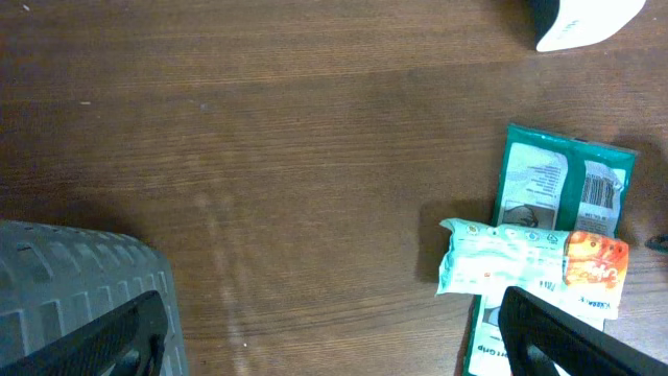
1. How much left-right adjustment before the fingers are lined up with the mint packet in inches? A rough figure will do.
10 inches right.
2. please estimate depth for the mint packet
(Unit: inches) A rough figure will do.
14 inches.
